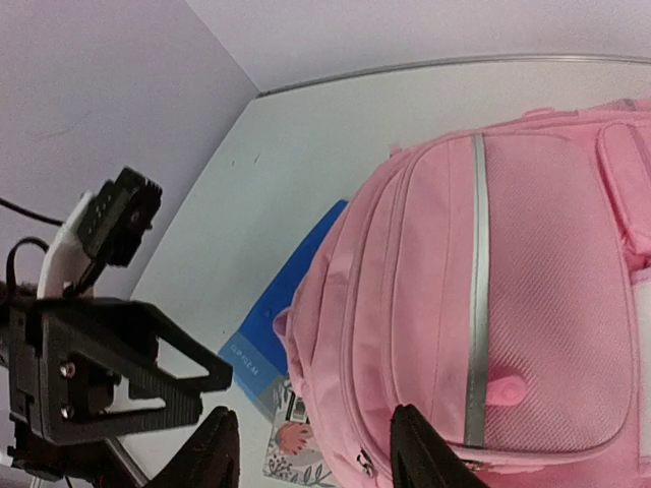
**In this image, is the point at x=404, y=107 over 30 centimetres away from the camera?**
Yes

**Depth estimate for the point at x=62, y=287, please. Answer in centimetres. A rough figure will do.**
16

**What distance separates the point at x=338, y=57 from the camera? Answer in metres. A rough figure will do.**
0.61

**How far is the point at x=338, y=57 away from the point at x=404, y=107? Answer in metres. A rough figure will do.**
0.23

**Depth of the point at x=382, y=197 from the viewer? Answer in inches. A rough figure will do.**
10

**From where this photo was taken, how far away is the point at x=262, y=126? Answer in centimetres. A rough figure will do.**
65

